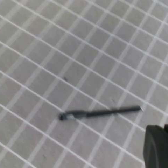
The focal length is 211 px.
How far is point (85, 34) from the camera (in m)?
0.424
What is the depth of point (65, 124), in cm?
34.0
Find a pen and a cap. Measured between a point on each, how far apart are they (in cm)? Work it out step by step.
Pen: pixel (103, 112), depth ~ 35.4 cm
Cap: pixel (77, 113), depth ~ 35.0 cm
Offset across the image ~ 4.3 cm
Depth offset = 35.4 - 35.0 = 0.4 cm
Straight-line distance = sqrt(offset across the image**2 + depth offset**2) = sqrt(4.3**2 + 0.4**2) = 4.3 cm
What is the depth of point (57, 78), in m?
0.376
